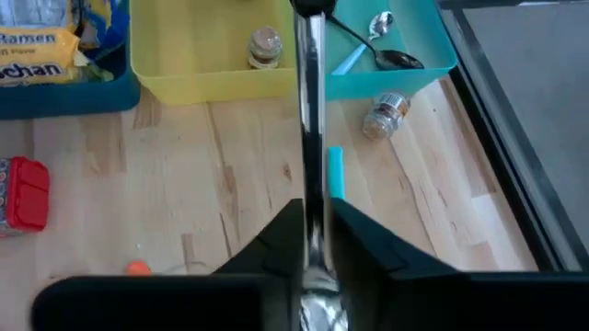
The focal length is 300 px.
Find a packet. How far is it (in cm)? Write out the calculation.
Position in the image: (38, 50)
Opposite edges: (41, 28), (41, 83)
Span in pixels = 83 - 28 = 55 px
True span: about 4.6 cm
Distance = focal length * true span / span in pixels = 300 * 4.6 / 55 = 25.1 cm
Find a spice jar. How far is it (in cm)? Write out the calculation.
Position in the image: (264, 49)
Opposite edges: (248, 47), (282, 47)
Span in pixels = 282 - 248 = 34 px
True span: about 3.8 cm
Distance = focal length * true span / span in pixels = 300 * 3.8 / 34 = 33.5 cm
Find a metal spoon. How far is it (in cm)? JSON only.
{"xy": [381, 22], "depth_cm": 43.5}
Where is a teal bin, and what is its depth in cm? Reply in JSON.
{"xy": [418, 37], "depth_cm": 43.3}
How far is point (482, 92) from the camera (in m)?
0.423
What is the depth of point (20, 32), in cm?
24.0
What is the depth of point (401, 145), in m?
0.390
